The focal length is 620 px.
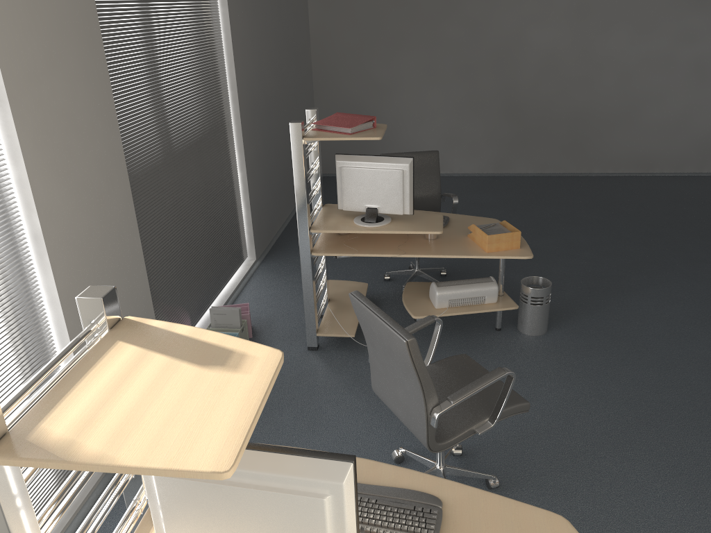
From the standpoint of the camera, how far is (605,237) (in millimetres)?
6008

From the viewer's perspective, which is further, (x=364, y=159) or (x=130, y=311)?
(x=364, y=159)

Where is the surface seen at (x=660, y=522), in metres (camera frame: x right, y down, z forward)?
(1.38, 1.16, 2.78)

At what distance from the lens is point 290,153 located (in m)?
6.91

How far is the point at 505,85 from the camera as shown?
7730 mm

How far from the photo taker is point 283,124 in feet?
21.6

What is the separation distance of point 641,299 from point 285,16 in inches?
179

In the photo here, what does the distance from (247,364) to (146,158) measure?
2.66 metres

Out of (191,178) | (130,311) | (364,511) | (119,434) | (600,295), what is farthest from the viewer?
(600,295)

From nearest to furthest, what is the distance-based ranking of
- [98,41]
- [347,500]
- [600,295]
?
[347,500] → [98,41] → [600,295]

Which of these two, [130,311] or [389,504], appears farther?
[130,311]

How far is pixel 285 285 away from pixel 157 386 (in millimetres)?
3946

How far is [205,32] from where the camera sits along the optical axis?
4558 mm

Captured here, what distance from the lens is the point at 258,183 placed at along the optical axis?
5726mm

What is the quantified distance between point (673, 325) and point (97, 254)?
12.5ft

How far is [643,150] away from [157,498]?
7850 mm

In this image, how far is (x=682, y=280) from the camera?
505cm

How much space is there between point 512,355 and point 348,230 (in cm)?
139

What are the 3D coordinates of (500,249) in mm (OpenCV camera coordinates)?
(914, -107, 3871)

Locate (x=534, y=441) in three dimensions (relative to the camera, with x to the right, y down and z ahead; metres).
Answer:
(0.97, 0.94, 3.31)

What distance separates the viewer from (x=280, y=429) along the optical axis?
3.49 metres

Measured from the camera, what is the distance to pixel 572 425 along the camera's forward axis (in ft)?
11.2
